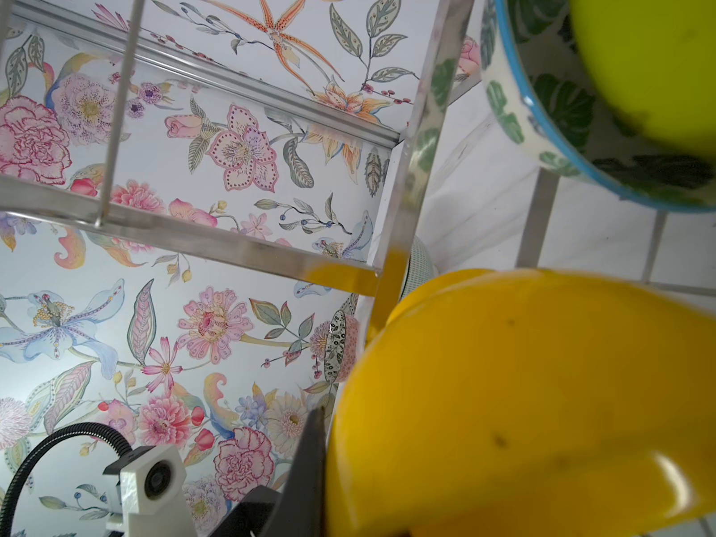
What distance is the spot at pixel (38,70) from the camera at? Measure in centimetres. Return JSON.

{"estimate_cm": 49.2}

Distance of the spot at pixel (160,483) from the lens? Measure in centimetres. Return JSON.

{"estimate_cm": 20.7}

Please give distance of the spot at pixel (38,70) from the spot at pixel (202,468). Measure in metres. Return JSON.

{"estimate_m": 0.807}

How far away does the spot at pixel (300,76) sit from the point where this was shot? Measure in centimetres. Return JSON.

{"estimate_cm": 53.8}

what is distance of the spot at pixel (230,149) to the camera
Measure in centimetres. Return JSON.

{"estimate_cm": 60.1}

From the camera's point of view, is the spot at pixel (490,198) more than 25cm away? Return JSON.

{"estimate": true}

